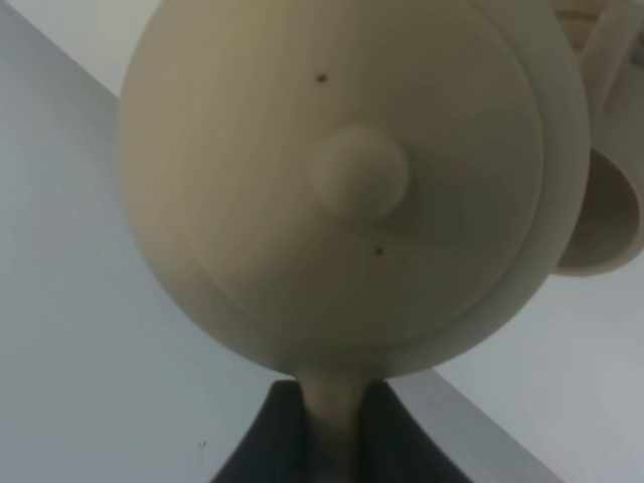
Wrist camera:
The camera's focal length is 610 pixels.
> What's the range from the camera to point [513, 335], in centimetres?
About 30.4 centimeters from the camera.
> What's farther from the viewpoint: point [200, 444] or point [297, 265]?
That's point [200, 444].
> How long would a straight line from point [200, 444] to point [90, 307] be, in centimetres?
It's about 9.3 centimeters.
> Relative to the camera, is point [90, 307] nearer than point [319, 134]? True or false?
false
